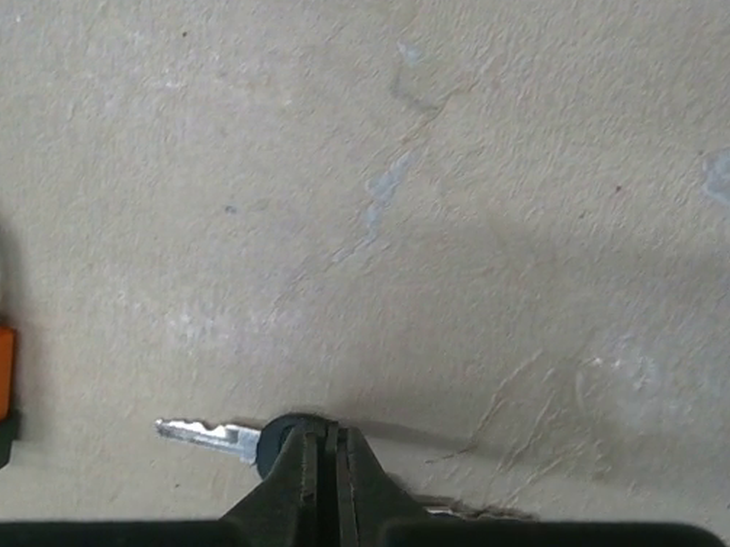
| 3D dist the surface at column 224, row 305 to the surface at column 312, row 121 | 5.0 cm |
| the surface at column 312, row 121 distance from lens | 14.0 cm |
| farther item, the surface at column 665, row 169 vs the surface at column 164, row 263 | the surface at column 164, row 263 |
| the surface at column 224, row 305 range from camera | 15.6 cm |
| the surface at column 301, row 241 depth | 14.8 cm |
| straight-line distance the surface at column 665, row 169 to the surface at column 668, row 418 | 5.7 cm |
